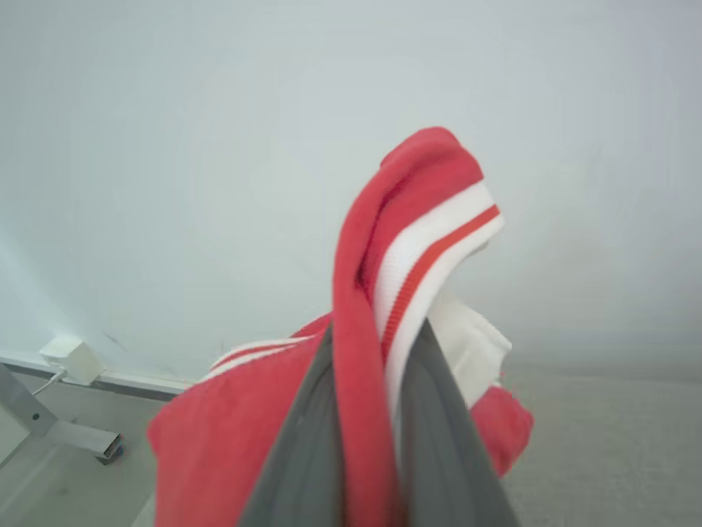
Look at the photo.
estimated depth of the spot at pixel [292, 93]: 0.355 m
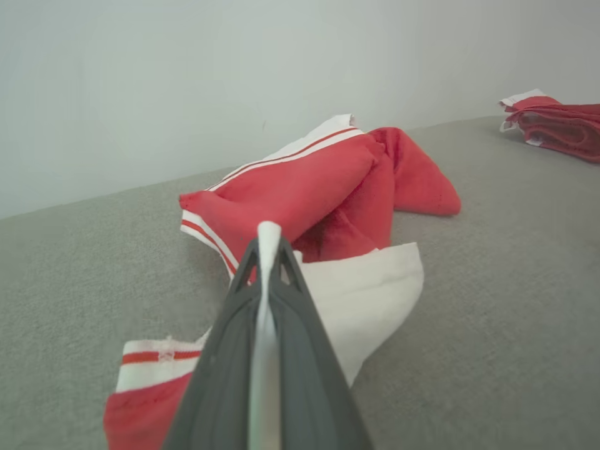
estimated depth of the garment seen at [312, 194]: 0.216 m
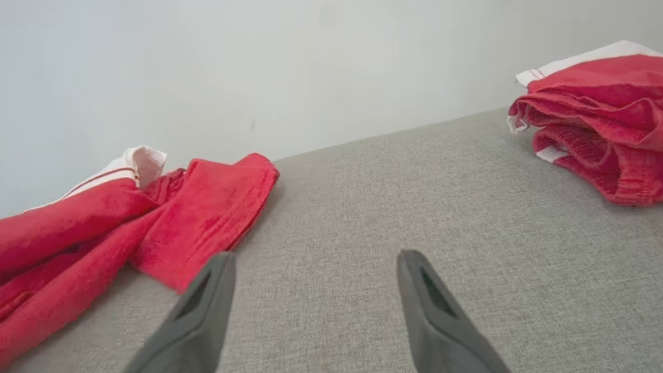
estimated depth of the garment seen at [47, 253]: 0.264 m
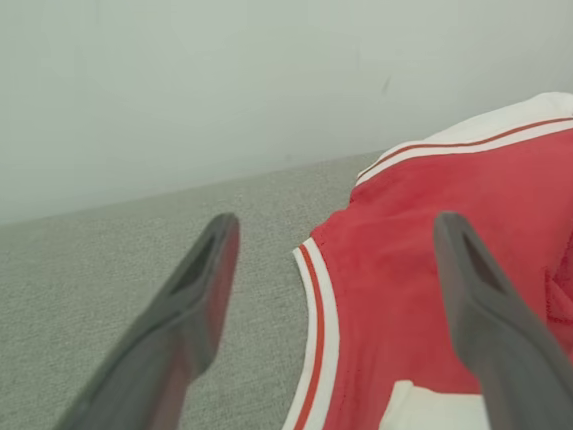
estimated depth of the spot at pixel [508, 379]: 0.070 m
